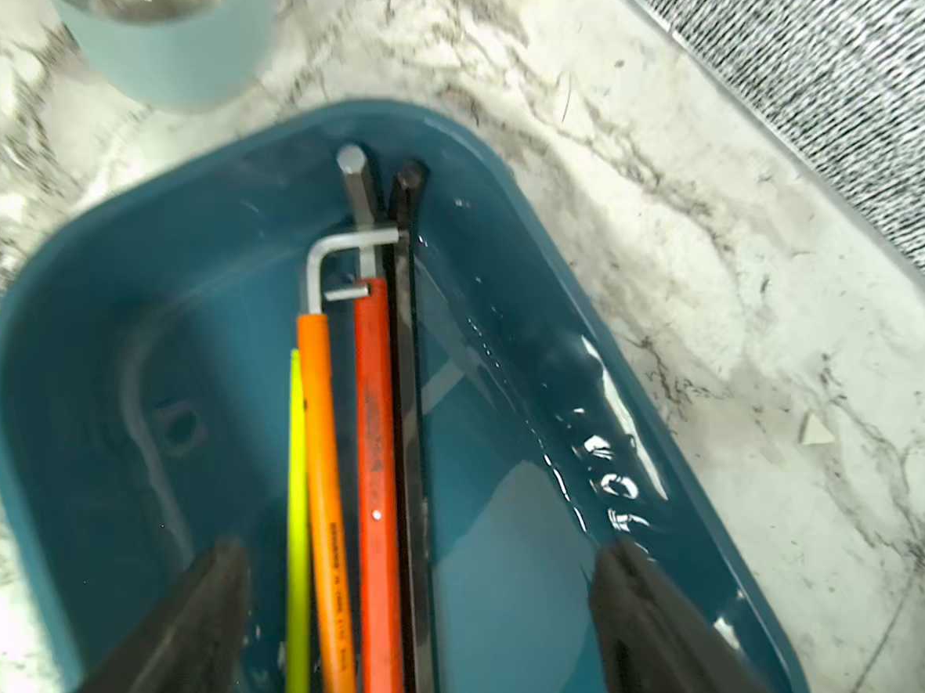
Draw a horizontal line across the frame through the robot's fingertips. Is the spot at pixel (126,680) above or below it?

Below

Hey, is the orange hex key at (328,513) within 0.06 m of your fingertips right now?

No

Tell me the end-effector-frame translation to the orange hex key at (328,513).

Left by 0.035 m / down by 0.065 m / forward by 0.070 m

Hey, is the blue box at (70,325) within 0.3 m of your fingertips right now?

Yes

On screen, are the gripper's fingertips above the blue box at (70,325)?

No

